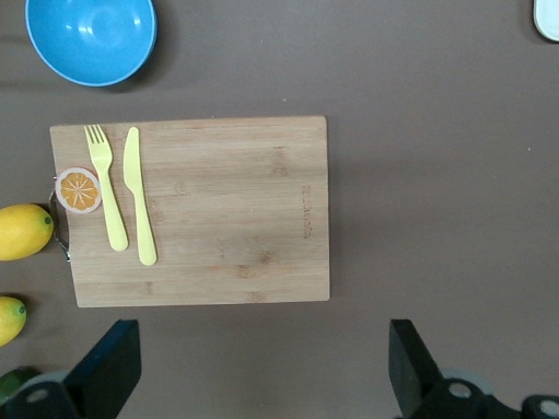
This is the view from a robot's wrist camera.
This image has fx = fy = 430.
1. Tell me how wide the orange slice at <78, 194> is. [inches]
about 2.2 in
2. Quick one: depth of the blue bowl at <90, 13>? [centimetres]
about 47.2 cm
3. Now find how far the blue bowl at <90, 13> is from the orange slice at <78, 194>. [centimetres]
about 21.2 cm
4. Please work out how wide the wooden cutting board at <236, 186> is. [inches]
about 12.7 in
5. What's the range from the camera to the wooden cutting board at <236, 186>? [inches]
about 20.3 in
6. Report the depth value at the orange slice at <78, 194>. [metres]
about 0.513 m
